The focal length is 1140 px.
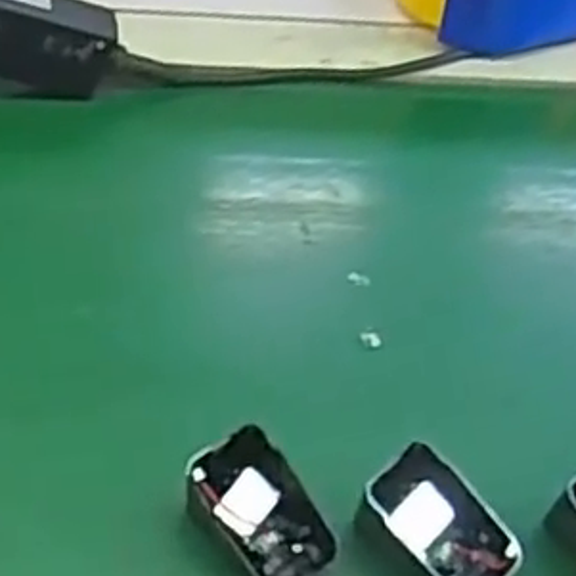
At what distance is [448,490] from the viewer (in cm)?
52.5

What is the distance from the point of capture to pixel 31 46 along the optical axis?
0.650 metres

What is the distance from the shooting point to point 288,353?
27.31 inches

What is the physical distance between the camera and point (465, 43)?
0.753 meters

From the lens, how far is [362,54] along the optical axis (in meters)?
0.744

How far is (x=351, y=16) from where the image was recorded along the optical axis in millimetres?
787

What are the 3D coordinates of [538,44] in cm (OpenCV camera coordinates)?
(16.2, -16.0, 77.2)

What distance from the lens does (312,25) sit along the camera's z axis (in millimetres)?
761

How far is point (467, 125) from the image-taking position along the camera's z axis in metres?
0.787

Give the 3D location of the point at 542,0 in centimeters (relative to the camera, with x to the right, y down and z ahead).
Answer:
(16.1, -18.4, 75.2)

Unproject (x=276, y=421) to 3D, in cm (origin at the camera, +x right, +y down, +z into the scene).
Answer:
(-0.8, 7.9, 67.7)

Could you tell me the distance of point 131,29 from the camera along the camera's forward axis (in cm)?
68.9
